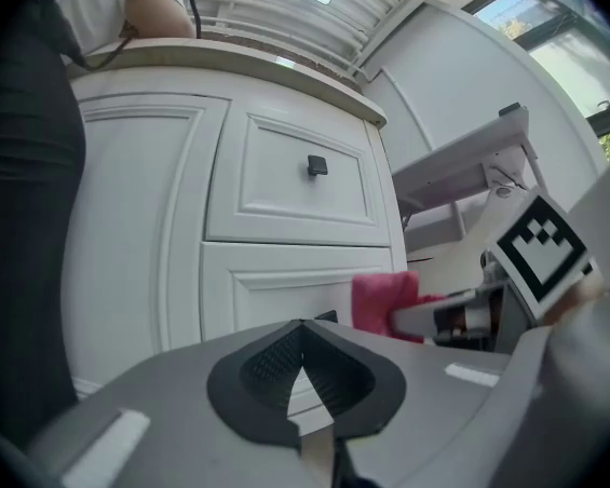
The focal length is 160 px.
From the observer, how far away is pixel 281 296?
0.18 m

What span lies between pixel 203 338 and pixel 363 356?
0.15 m

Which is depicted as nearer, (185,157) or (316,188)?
(185,157)

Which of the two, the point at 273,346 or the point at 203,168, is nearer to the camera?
the point at 273,346

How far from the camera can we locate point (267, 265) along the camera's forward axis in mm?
177

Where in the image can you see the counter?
(247, 62)

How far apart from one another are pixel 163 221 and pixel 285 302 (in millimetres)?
160

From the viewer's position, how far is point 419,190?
0.62 meters

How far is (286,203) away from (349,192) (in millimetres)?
116

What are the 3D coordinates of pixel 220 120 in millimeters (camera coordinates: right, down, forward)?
(-117, -173, 180)

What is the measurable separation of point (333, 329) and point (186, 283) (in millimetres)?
142

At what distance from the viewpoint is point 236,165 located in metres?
0.18

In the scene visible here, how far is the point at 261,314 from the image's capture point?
16.5 cm

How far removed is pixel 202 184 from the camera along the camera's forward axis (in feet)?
0.53

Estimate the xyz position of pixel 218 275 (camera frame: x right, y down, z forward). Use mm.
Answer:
(-88, 33, 153)

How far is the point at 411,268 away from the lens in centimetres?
55.6

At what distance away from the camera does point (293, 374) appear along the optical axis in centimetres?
9.1

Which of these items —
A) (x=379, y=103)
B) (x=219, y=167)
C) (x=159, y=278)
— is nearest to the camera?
(x=159, y=278)
